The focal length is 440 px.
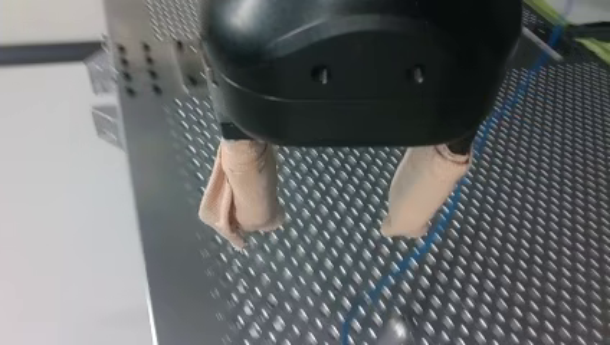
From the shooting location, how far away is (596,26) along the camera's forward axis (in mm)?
860

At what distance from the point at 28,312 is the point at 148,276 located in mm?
91

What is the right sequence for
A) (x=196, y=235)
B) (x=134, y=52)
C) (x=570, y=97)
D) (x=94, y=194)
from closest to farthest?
1. (x=196, y=235)
2. (x=94, y=194)
3. (x=134, y=52)
4. (x=570, y=97)

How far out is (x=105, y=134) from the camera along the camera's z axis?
1.705 ft

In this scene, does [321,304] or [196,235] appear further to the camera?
[196,235]

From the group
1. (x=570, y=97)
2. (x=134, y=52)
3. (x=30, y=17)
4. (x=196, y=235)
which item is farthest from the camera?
(x=570, y=97)

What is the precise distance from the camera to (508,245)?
44.8 centimetres

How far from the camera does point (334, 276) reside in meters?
0.392

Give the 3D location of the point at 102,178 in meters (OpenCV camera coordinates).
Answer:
(-0.213, -0.007, 0.451)

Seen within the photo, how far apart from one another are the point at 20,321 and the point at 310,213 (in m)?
0.255

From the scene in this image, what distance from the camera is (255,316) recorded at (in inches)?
14.03

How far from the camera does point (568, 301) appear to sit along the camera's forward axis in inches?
16.24

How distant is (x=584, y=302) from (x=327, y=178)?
275 mm

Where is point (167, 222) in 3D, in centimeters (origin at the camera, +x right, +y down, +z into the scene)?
(-13.2, 3.3, 40.5)

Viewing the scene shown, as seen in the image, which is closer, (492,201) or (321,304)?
(321,304)

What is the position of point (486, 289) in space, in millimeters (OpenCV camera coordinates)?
(164, 96, 407)

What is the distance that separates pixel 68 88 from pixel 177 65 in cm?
14.0

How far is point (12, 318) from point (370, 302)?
28.4cm

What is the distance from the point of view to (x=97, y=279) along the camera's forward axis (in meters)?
0.367

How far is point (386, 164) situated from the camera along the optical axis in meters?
0.502

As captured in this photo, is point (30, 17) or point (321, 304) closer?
point (321, 304)

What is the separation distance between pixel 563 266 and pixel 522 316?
0.087 meters

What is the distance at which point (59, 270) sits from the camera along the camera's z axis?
0.368 meters
